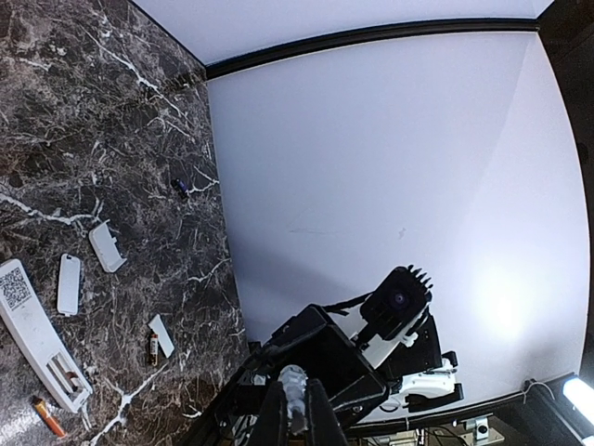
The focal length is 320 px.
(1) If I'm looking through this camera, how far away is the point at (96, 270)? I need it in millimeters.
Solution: 314 millimeters
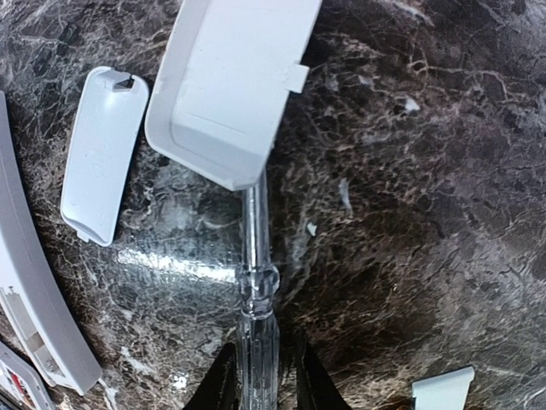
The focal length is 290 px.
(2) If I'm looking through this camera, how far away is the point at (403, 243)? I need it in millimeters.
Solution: 79 millimeters
